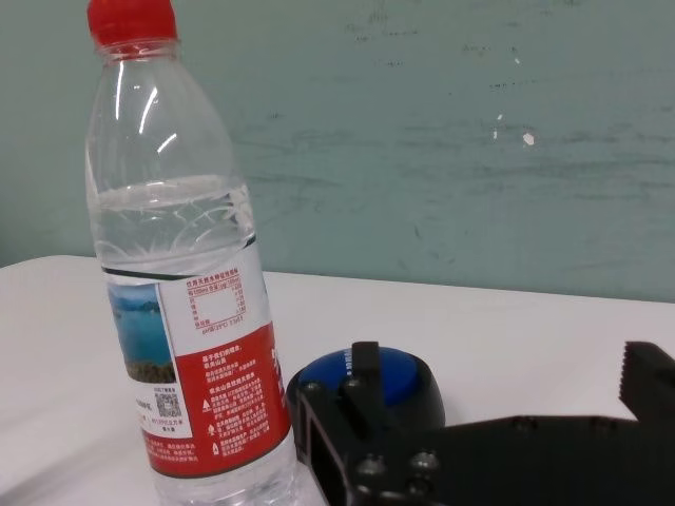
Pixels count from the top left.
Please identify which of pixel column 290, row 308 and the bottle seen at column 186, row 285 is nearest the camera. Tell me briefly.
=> The bottle seen at column 186, row 285, it seems.
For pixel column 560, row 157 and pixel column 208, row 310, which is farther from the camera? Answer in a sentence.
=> Pixel column 560, row 157 is deeper.
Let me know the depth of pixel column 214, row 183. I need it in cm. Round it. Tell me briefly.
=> Approximately 25 cm.
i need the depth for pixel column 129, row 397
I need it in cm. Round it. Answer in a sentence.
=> It's 43 cm away.
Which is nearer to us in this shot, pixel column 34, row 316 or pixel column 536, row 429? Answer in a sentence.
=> It looks like pixel column 536, row 429 is nearer.
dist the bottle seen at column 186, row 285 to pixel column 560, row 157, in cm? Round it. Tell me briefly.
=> About 33 cm apart.
